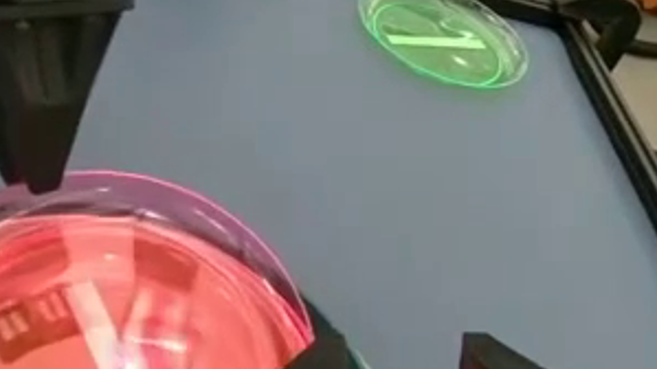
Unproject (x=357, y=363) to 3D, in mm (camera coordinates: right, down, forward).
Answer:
(13, 79, 308)

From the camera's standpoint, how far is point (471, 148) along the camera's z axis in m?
0.516

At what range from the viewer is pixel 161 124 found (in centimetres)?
43.3

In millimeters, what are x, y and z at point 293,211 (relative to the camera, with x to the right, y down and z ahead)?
(-20, 16, 413)

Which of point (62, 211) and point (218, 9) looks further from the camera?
point (218, 9)

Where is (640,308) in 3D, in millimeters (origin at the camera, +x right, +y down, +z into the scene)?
(202, 81, 455)

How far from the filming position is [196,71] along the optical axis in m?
0.482

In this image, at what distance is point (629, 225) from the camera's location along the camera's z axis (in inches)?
20.03

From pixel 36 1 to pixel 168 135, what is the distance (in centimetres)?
20.1

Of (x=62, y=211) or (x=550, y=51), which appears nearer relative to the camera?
(x=62, y=211)

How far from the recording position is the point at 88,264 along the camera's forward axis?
307mm

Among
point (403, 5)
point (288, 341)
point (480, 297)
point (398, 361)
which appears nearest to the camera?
point (288, 341)

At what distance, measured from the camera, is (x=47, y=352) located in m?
0.277

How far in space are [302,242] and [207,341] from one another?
0.109 meters

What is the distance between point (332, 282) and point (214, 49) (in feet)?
0.679

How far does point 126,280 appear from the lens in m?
0.310

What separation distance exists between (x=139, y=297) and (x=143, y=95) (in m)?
0.177

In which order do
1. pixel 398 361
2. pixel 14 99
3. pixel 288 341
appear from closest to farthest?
1. pixel 14 99
2. pixel 288 341
3. pixel 398 361

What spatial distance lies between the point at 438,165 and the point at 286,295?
0.199 meters

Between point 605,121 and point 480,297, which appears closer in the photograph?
point 480,297

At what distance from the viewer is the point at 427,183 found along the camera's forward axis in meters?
0.471

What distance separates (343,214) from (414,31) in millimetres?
232

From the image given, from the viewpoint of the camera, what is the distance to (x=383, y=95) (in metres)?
0.530
